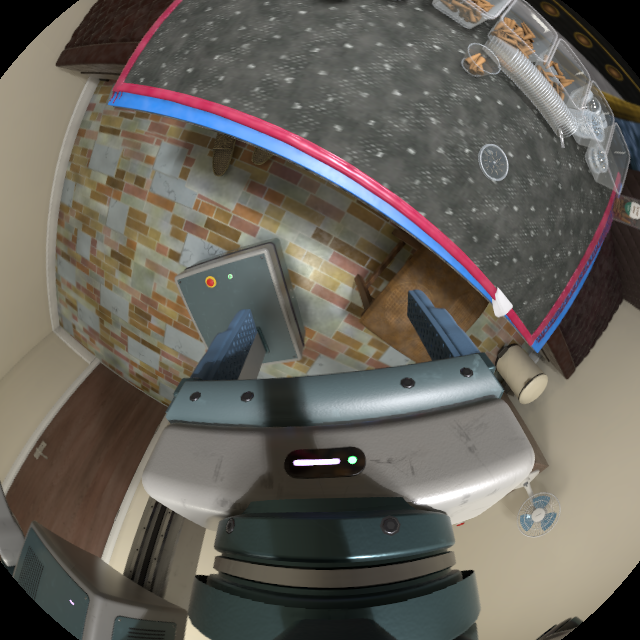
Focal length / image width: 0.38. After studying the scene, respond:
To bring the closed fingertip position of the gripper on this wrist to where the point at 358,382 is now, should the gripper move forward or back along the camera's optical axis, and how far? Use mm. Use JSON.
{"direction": "back", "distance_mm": 92}

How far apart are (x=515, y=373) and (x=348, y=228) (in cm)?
135.6

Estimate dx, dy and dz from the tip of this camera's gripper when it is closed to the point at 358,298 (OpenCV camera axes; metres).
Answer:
(0.185, -0.101, 1.023)

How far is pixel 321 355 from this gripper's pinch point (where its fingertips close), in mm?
1216

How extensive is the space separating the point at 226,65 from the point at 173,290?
119.7 cm

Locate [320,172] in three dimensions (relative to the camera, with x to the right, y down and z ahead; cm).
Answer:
(0.1, -22.7, 32.5)

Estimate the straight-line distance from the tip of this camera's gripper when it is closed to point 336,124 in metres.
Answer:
0.313

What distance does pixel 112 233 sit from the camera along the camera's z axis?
993mm

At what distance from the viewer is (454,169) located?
11.89 inches

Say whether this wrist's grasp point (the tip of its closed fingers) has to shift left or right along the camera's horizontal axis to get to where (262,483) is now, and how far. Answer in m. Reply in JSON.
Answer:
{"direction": "left", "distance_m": 0.020}

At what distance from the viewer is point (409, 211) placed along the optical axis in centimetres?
34.2

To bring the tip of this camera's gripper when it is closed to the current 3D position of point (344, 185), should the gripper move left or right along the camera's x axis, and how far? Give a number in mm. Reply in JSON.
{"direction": "right", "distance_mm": 31}

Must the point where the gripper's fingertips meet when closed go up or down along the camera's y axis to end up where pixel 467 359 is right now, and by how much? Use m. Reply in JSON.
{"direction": "down", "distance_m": 0.019}

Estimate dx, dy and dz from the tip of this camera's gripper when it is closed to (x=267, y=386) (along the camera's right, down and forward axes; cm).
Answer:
(-2.4, 2.7, -8.8)

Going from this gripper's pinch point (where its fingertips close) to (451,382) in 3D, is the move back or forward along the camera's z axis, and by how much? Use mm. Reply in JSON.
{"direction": "back", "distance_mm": 99}

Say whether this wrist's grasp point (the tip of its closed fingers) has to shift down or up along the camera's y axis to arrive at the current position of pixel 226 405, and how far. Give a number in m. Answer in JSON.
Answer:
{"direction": "down", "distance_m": 0.033}

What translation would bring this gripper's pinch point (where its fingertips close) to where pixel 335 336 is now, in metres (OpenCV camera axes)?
(0.077, 0.094, 1.134)

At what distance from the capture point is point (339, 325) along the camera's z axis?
126.4 cm

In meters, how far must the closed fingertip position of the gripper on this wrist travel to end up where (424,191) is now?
0.305

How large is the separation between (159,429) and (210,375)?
2.013 meters
